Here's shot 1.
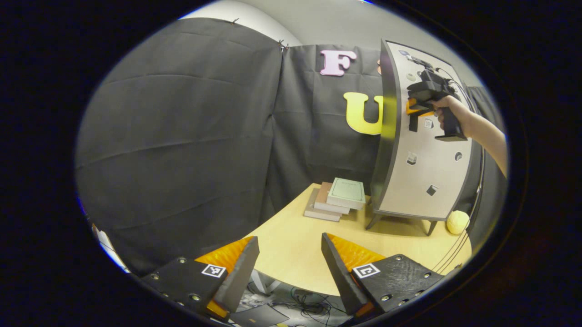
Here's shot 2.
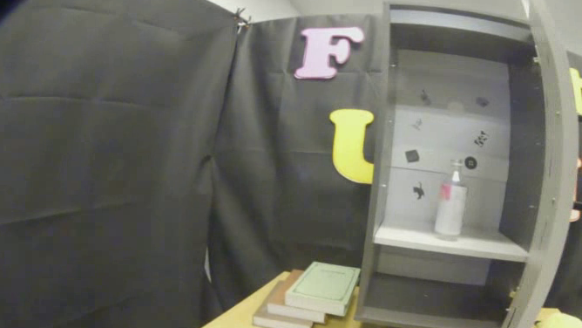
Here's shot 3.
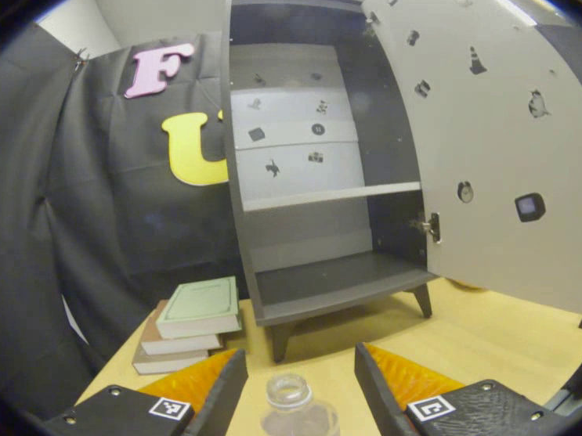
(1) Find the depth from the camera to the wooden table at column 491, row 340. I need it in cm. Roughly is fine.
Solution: 32 centimetres
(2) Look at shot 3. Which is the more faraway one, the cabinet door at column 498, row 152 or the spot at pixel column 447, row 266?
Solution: the spot at pixel column 447, row 266
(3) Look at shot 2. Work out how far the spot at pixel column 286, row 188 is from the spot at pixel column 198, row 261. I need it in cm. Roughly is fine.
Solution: 53 centimetres
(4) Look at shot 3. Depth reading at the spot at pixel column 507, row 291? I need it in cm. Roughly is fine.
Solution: 27 centimetres
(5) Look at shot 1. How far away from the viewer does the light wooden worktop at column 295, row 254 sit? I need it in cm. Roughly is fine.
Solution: 41 centimetres
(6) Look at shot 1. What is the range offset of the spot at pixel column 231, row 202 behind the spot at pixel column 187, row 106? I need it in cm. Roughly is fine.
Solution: 35 centimetres
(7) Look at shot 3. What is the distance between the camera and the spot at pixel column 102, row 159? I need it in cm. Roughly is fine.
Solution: 70 centimetres
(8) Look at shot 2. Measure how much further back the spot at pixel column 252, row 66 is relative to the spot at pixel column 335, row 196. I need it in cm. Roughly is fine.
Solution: 22 centimetres
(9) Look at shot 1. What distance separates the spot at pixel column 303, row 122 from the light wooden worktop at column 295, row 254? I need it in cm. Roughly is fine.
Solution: 91 centimetres
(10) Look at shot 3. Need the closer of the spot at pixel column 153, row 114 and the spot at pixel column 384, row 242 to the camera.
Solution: the spot at pixel column 384, row 242
